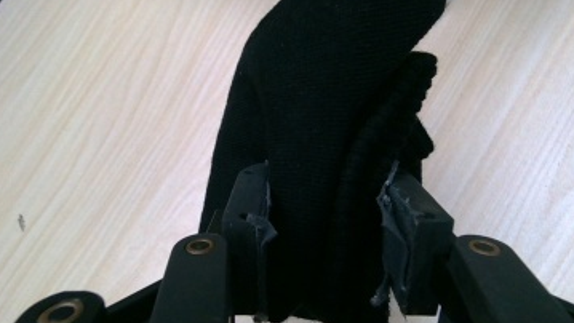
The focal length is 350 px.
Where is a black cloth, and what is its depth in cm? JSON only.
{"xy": [331, 82], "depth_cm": 8.3}
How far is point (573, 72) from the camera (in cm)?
19.0
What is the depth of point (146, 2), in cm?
30.7
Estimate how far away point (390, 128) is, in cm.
8.8
